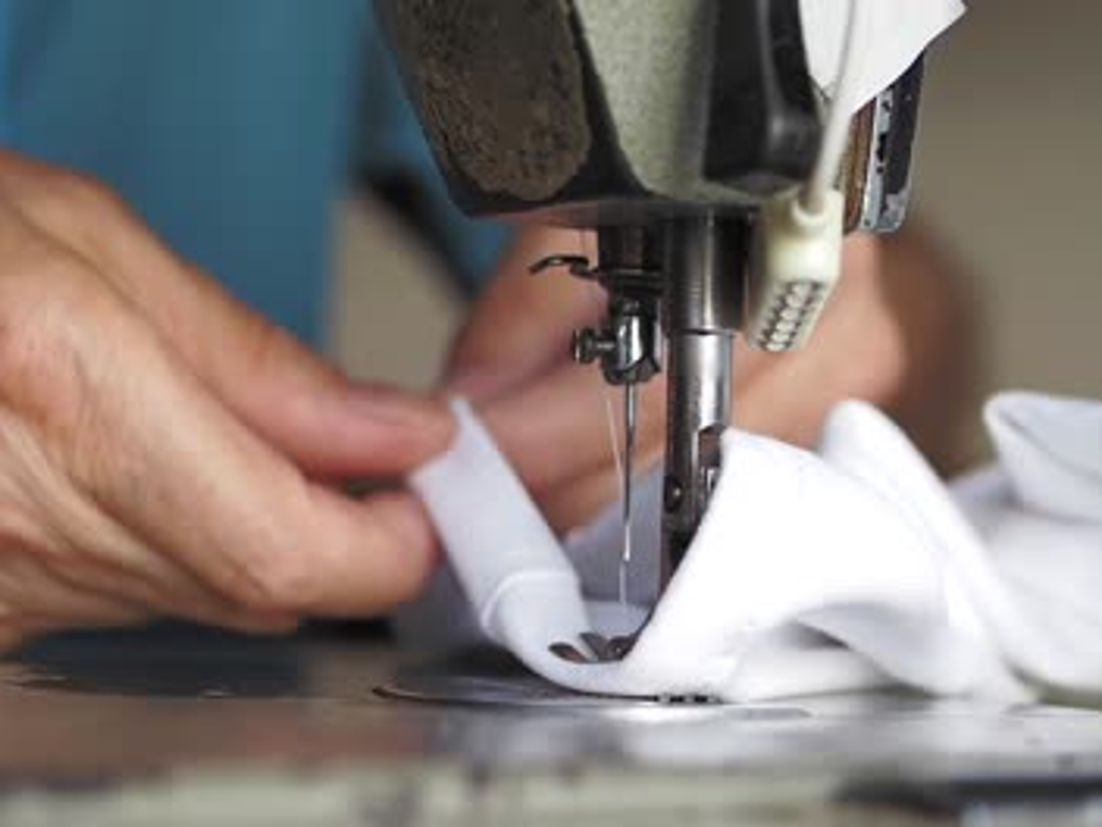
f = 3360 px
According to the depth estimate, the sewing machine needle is 44.3 cm from the camera.
